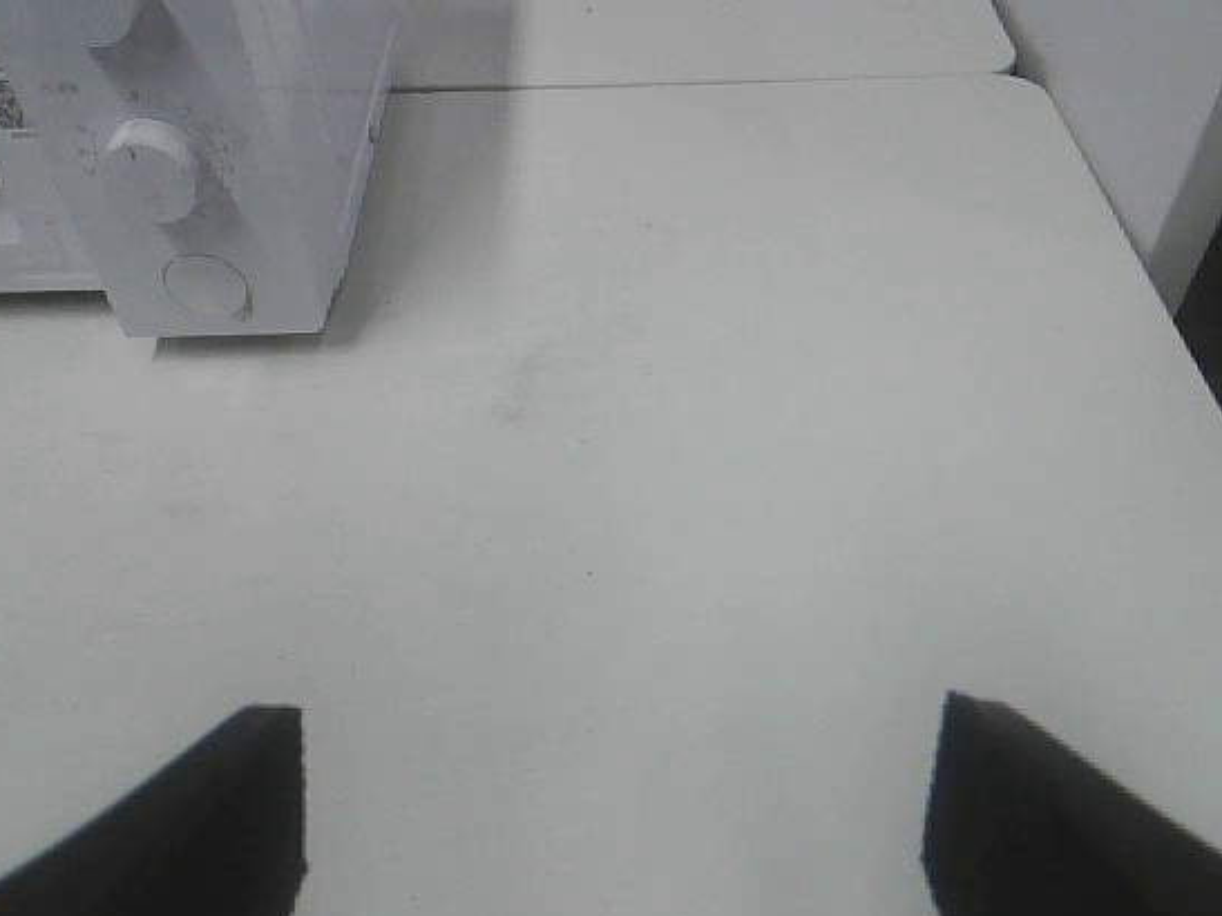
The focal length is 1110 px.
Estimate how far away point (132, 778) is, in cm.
38.7
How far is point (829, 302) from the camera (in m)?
0.554
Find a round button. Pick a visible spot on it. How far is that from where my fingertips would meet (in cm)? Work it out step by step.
Where the fingertips would meet: at (618, 781), depth ≈ 12.0 cm
Round button: at (206, 284), depth ≈ 49.8 cm
Ahead = object depth − fingertip depth = 49.8 − 12.0 = 37.8 cm
Right of the fingertips ≈ -18.2 cm
Down from the fingertips ≈ -12.3 cm
Straight-line distance = √(ahead² + right² + down²) = √(37.8² + (-18.2)² + (-12.3)²) = 43.7 cm
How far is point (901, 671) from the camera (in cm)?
40.8
